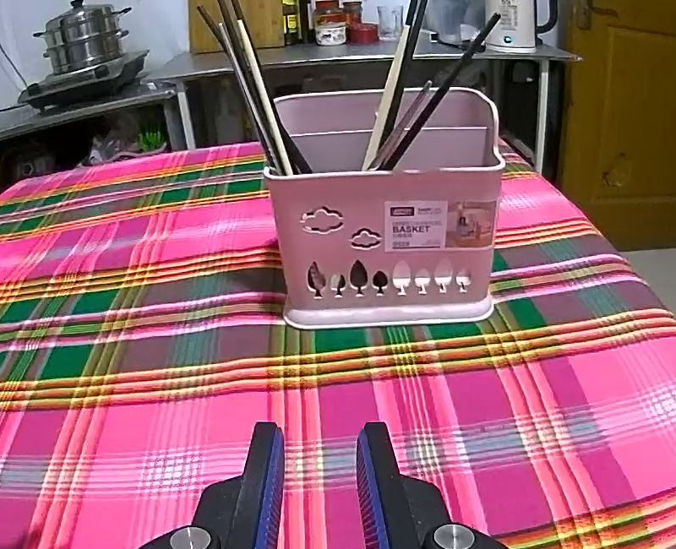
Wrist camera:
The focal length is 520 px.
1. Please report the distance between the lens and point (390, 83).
31.3 cm
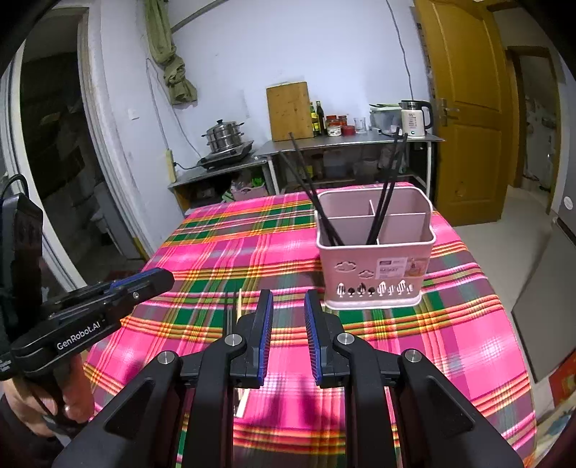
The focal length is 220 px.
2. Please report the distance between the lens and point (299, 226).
51.2 cm
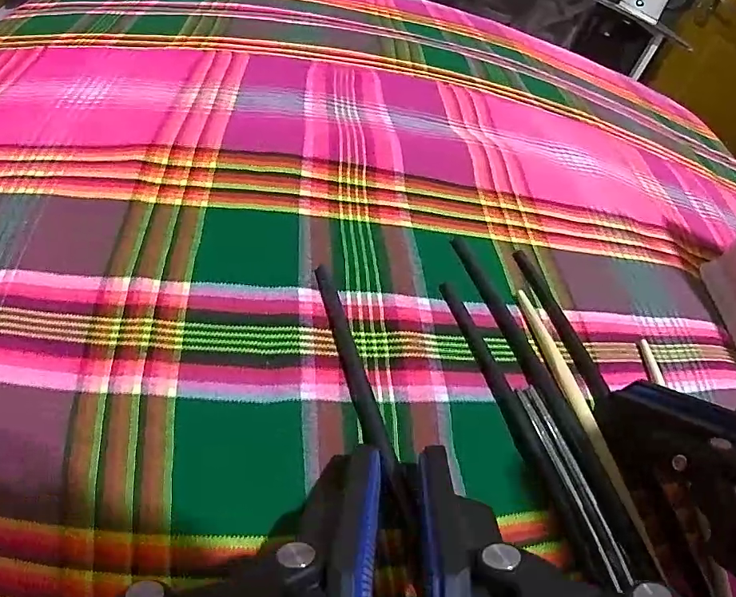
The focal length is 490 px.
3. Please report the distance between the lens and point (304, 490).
11.8 cm
